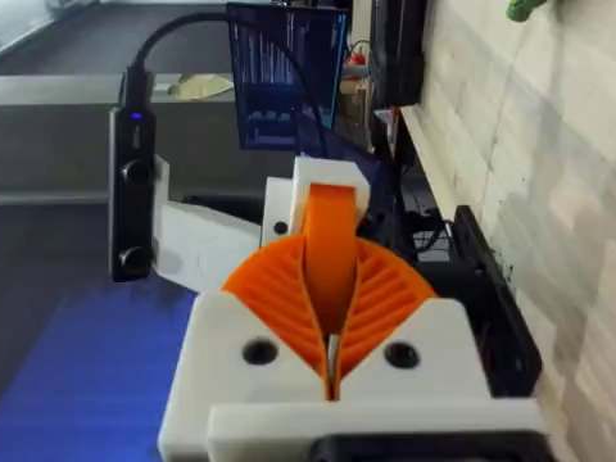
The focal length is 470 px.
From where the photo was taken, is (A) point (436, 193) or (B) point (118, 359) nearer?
(A) point (436, 193)

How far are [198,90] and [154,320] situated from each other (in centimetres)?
151.4

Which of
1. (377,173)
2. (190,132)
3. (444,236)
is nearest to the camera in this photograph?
(444,236)

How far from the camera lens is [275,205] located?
268mm

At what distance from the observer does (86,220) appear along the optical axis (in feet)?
9.636

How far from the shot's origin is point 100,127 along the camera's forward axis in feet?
8.928

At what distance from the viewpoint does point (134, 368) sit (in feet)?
7.179

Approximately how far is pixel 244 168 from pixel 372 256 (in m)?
2.847

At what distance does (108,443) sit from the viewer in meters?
1.931

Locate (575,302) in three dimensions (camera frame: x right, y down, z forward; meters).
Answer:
(0.163, 0.043, 0.283)

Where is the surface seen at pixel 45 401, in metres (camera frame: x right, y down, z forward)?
(-1.132, 0.734, 2.052)

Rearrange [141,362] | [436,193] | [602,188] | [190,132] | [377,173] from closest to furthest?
[602,188], [436,193], [377,173], [141,362], [190,132]

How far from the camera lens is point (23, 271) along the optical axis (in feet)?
8.549

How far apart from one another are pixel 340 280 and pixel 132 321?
244.4 centimetres

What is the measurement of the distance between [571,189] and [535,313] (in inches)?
3.94

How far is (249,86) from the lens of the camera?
5.054 feet

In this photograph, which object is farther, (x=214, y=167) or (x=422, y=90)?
(x=214, y=167)

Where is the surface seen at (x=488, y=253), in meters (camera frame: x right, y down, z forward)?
(0.160, 0.020, 0.413)

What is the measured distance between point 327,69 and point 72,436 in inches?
69.43

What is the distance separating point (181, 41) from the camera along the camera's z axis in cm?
433.4

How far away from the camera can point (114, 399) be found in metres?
2.072

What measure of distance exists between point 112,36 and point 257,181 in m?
2.735
